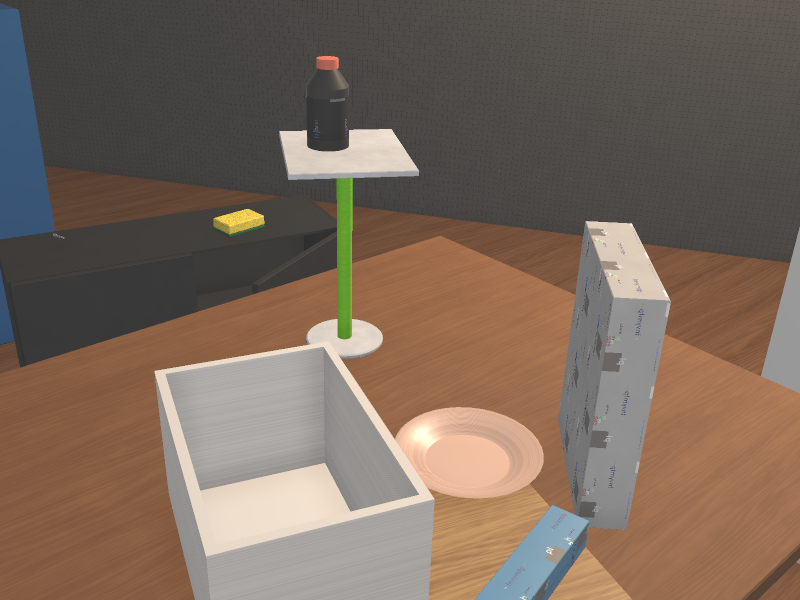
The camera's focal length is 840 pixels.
The camera is separated from the plate at <471, 452> by 107.3 centimetres.
The bottle at <327, 107> and the box at <610, 371> are 54.8 centimetres apart.
Of the spot at pixel <216, 474> and the spot at pixel <315, 82>, the one nearer the lens is the spot at pixel <216, 474>.
The box at <610, 371> appears at a camera distance of 86.6 centimetres.
